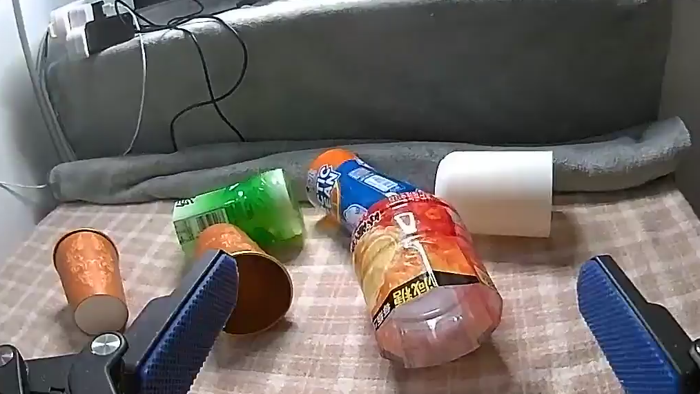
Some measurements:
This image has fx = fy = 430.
The distance from the camera to the orange jar near (426, 281) is 227 millimetres.
The orange jar near (426, 281) is roughly 76 millimetres across.
